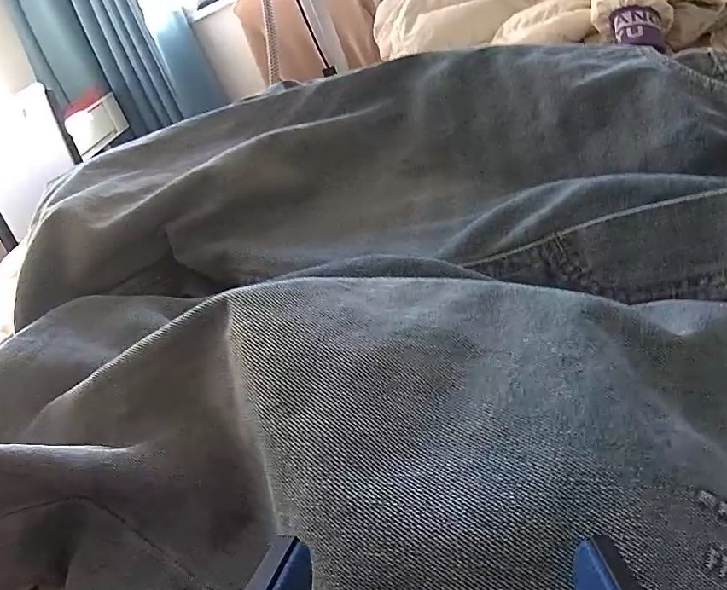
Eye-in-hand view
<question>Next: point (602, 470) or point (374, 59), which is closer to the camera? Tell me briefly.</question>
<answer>Point (602, 470).</answer>
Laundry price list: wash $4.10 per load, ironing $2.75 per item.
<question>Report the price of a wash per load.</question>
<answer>$4.10 per load.</answer>
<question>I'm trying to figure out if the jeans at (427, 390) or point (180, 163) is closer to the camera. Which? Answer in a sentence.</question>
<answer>The jeans at (427, 390) are closer to the camera.</answer>
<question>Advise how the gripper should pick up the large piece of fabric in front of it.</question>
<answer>Pinch a raised fold between the jaws and lift slowly so the fabric doesn't slip or snag.</answer>
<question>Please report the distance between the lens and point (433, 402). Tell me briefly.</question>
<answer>Looks like 0.150 m.</answer>
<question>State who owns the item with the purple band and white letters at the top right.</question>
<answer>I can't tell from the photo.</answer>
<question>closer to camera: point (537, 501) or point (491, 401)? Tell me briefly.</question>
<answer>Point (537, 501), by the look of it.</answer>
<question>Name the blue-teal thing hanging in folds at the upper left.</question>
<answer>It is a curtain.</answer>
